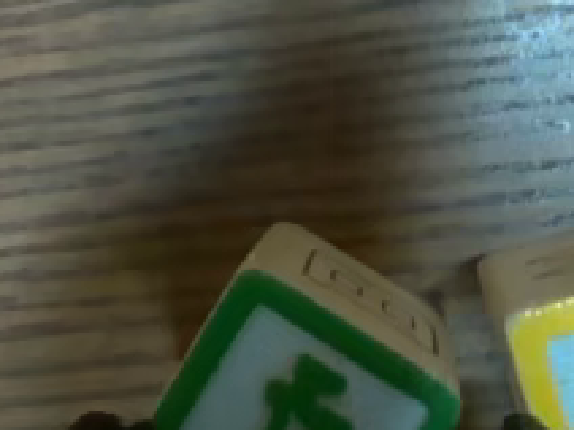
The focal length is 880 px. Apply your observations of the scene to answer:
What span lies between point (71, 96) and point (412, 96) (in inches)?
1.99

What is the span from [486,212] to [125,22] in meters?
0.059

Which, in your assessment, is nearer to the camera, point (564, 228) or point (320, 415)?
point (320, 415)

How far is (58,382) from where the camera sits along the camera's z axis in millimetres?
138

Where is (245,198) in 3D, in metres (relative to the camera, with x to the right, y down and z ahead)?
(-0.006, -0.003, 0.130)

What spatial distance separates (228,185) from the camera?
0.426ft

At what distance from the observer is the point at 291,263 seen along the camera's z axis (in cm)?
10.7

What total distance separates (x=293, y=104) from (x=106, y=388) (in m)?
0.052

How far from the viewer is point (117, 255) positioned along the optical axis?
0.133 metres

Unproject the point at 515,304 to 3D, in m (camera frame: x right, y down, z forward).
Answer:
(0.026, 0.010, 0.099)

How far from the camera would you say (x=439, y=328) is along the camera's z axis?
0.122 meters

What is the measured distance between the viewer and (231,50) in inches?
4.99

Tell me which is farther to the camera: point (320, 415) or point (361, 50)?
point (361, 50)

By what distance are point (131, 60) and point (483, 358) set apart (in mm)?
67

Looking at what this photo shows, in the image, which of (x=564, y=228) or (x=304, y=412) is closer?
(x=304, y=412)

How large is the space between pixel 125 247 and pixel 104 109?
21 mm

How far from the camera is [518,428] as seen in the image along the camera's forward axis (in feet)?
0.290

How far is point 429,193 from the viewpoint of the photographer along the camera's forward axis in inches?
4.97

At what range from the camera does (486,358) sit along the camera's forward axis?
128mm

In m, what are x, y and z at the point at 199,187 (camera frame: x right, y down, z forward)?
(-0.013, -0.004, 0.130)

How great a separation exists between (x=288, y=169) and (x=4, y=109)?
0.044 metres
